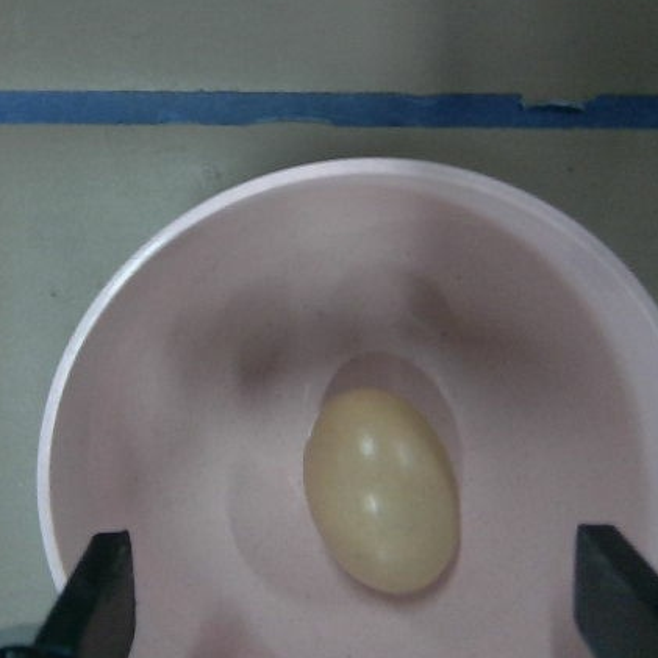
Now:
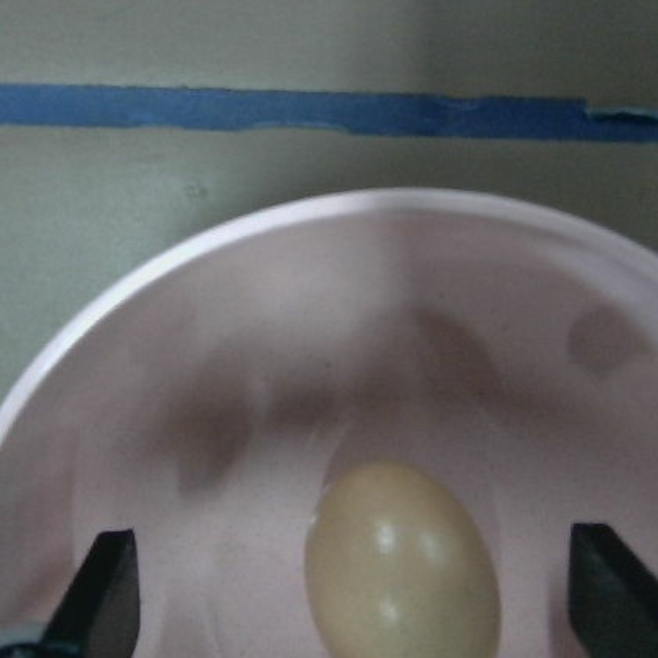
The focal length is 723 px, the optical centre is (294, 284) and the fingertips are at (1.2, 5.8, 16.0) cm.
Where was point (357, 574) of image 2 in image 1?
[345, 471]
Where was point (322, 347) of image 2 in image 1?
[315, 297]
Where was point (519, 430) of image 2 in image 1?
[475, 363]
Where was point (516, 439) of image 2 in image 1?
[473, 371]
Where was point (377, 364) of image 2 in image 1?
[359, 311]
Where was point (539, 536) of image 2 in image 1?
[492, 449]
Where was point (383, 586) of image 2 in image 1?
[365, 480]
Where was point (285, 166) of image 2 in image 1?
[282, 152]
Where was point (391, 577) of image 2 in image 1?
[371, 474]
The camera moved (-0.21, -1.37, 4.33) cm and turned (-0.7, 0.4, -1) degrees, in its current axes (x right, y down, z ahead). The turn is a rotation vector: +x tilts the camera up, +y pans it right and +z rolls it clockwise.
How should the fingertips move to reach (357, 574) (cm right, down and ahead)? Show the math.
In image 1: (345, 471)
Lens distortion: small
Corrected for the turn = (345, 471) rotated by (0.7, -0.4, 1) degrees = (337, 462)
Shift in y = 462 - 574 = -112 px
Pixels from centre = 462 - 284 = 178 px
Depth = (focal length · move down - pixels from centre · move ahead) / shift = (723 · (-1.37) - 178 · 4.33) / (-112) = (-990.51 - 770.74) / (-112) = -1761.25 / (-112) = 15.7 cm
Right of the camera = (x - centre x) · depth / focal length = (357 - 294) · 15.7 / 723 = 1.4 cm
Down from the camera = (y - centre y) · depth / focal length = (574 - 284) · 15.7 / 723 = 6.3 cm
From the fingertips = (right, down, depth) - fingertips = (1.4, 6.3, 15.7) - (1.2, 5.8, 16.0) = (0.2, 0.5, -0.3) cm
Is that point where the fingertips would close? yes
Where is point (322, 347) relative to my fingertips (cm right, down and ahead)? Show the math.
In image 1: (315, 297)
Lens distortion: small
Corrected for the turn = (315, 297) rotated by (0.7, -0.4, 1) degrees = (310, 288)
Shift in y = 288 - 347 = -59 px
Pixels from centre = 288 - 284 = 4 px
Depth = (focal length · move down - pixels from centre · move ahead) / shift = (723 · (-1.37) - 4 · 4.33) / (-59) = (-990.51 - 17.32) / (-59) = -1007.83 / (-59) = 17.1 cm
Right of the camera = (x - centre x) · depth / focal length = (322 - 294) · 17.1 / 723 = 0.7 cm
Down from the camera = (y - centre y) · depth / focal length = (347 - 284) · 17.1 / 723 = 1.5 cm
From the fingertips = (right, down, depth) - fingertips = (0.7, 1.5, 17.1) - (1.2, 5.8, 16.0) = (-0.5, -4.3, 1.1) cm
Is that point where the fingertips would close? no
